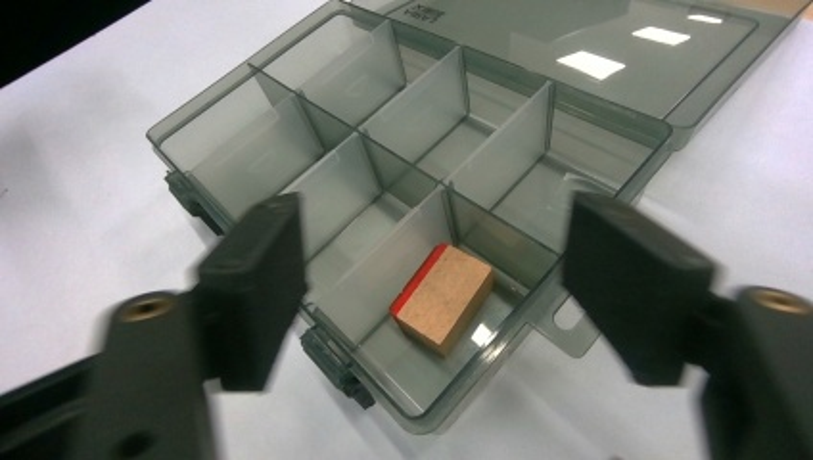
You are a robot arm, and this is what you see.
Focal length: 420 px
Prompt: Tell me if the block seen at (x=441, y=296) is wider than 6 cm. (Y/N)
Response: N.

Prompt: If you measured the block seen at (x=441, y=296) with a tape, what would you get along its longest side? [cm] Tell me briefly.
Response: It's 3.7 cm long.

